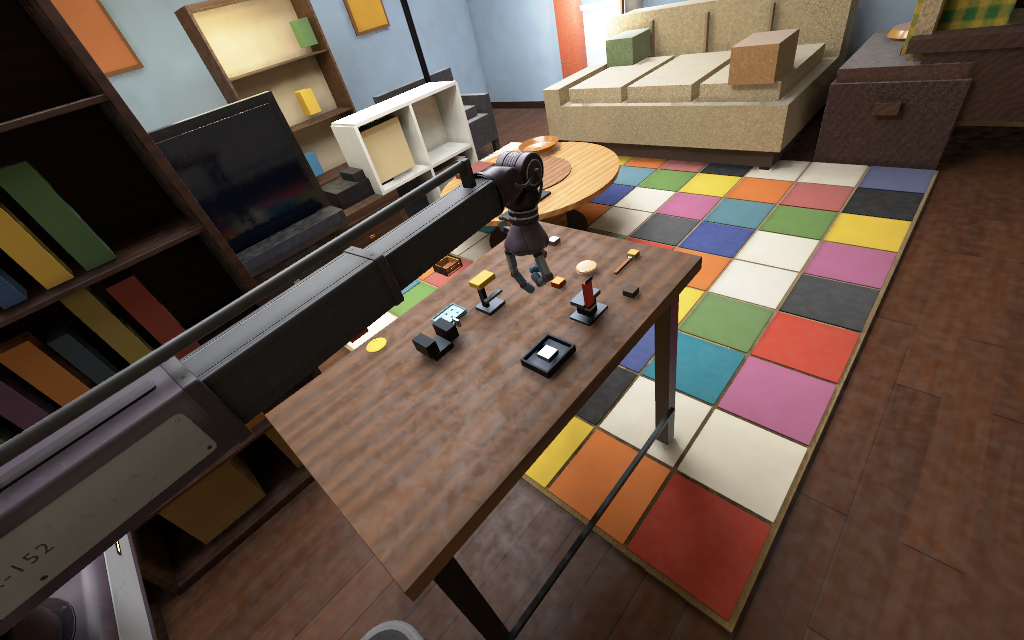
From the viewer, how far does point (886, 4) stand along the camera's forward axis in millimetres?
3126

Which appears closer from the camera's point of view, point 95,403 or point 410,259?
point 95,403

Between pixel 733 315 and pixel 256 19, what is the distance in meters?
3.999

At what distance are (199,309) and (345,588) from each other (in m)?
1.168

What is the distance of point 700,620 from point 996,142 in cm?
357.4

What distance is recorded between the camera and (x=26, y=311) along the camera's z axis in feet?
3.546

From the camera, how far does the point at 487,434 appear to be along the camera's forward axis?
830 millimetres

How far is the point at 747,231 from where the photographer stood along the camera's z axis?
2.514m

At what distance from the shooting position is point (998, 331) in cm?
168.2

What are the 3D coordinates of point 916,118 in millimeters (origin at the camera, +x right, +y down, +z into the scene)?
(2386, -1188, 2504)

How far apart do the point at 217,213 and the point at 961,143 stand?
4.689m

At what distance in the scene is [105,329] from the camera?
123.3 cm

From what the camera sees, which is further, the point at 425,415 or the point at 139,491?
the point at 425,415

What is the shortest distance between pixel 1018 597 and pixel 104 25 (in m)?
5.915

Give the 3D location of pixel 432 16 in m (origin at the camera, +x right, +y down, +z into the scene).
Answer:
(-0.992, -3.787, 5.296)

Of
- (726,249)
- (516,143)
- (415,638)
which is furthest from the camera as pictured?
(516,143)

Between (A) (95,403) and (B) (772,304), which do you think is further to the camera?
(B) (772,304)

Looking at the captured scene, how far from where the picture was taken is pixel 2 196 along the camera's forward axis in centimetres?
120.5

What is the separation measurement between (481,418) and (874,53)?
139.42 inches

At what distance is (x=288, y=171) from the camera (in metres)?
2.631

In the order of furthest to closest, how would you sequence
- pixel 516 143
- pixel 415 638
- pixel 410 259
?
pixel 516 143
pixel 415 638
pixel 410 259

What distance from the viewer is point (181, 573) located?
5.279 feet

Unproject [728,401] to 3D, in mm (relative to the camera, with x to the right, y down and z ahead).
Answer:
(854, 321, 1674)
